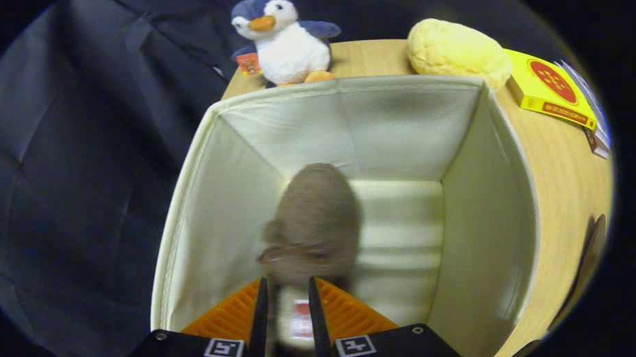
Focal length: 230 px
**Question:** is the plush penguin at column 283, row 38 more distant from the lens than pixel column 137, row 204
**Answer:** no

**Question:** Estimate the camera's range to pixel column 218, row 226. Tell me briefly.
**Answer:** The camera is 6.5 in from pixel column 218, row 226.

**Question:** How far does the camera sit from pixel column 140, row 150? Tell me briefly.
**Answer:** Maybe 21.8 in.

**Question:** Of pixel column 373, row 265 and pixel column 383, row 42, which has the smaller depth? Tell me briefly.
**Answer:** Pixel column 373, row 265 is closest.

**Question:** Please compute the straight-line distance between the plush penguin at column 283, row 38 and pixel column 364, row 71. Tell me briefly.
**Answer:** It's about 6.4 in.

